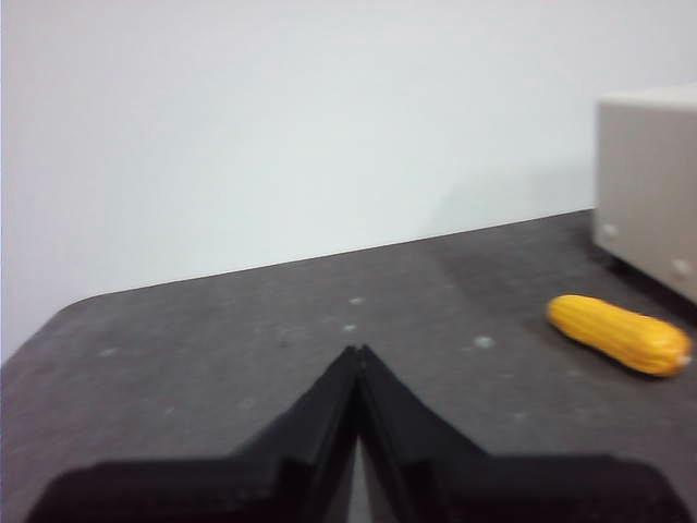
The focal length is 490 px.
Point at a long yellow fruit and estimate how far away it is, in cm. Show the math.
Pixel: (647, 343)
Edge pixels: (610, 356), (626, 310)
Size in pixels = sqrt((626 - 610)^2 + (356 - 310)^2) = 49 px
Actual size ≈ 4.2 cm
Distance from the camera = focal length * actual size / size in pixels = 490 * 4.2 / 49 = 42.0 cm
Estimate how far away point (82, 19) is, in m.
0.647
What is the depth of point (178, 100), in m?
0.695
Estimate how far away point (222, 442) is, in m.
0.404
